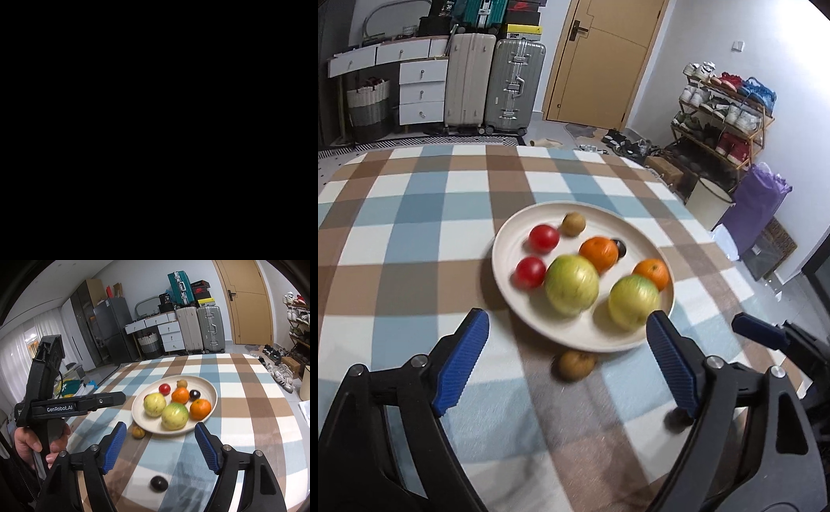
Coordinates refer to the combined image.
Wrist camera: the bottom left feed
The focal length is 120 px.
The true width of the brown fruit at (138, 432) is 0.031m.
Looking at the brown fruit at (138, 432) and the dark plum at (158, 483), the one further back is the brown fruit.
Going straight from the dark plum at (158, 483) to the brown fruit at (138, 432) covers 0.119m.
